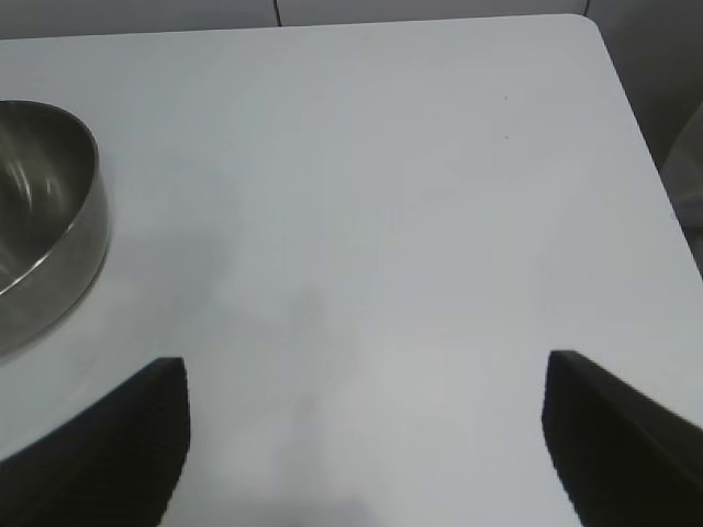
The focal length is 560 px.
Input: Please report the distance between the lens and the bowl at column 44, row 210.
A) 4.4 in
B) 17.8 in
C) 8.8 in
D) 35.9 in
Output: B
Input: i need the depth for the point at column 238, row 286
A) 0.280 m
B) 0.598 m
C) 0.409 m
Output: C
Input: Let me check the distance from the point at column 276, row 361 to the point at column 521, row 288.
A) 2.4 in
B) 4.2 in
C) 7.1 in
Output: C
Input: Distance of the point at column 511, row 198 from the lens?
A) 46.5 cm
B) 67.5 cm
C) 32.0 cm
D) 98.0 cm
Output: A
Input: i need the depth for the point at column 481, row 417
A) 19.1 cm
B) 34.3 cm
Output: B
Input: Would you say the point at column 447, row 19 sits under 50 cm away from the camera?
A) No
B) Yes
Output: A
